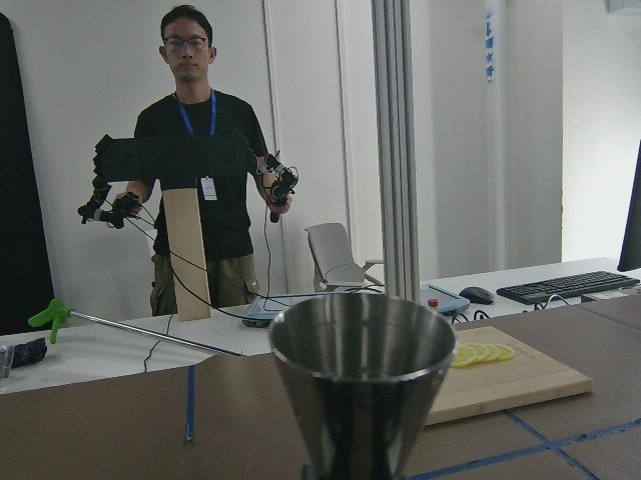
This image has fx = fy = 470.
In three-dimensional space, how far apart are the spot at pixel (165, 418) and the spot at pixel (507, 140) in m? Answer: ~2.54 m
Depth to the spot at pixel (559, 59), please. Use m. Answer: ~2.36 m
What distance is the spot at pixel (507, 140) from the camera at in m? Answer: ~2.67 m
